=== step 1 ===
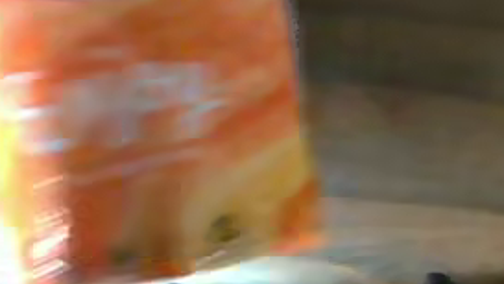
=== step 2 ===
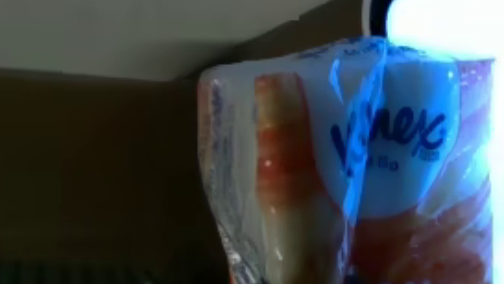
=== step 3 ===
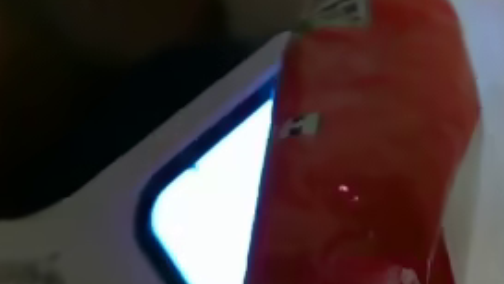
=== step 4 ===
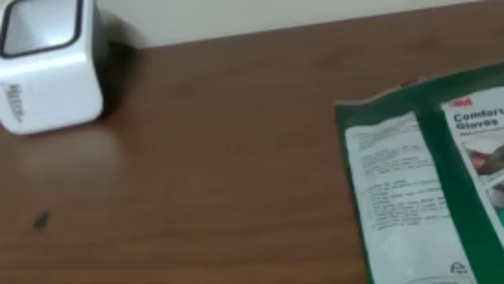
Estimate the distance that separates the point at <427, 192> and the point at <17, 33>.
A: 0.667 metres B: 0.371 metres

B

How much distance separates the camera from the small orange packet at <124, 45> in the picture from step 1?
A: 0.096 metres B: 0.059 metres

A

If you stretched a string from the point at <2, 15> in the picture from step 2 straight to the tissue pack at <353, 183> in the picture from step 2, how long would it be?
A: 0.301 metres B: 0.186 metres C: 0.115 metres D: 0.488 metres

D

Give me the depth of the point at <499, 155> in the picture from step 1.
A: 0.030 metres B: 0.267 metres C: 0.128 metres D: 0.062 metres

C

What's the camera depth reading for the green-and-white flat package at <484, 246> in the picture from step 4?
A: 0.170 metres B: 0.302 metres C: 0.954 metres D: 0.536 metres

B

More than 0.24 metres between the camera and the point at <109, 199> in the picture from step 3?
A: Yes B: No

B

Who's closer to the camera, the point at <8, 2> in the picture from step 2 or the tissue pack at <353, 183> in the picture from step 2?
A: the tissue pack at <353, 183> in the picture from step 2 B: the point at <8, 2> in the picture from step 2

A

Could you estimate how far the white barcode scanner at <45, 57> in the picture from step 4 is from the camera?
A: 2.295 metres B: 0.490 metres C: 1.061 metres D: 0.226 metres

B

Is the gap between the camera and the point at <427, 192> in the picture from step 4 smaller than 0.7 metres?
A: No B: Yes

B

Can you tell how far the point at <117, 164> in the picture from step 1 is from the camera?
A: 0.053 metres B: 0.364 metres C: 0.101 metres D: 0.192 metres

C

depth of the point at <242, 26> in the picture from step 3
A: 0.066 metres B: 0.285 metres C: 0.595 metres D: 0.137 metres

B

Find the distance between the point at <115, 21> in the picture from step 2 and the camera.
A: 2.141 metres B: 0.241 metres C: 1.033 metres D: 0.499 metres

D

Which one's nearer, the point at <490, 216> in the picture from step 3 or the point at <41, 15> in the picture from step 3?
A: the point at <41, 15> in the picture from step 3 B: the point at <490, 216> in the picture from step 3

A

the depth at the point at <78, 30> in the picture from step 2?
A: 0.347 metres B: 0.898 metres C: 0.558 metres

C

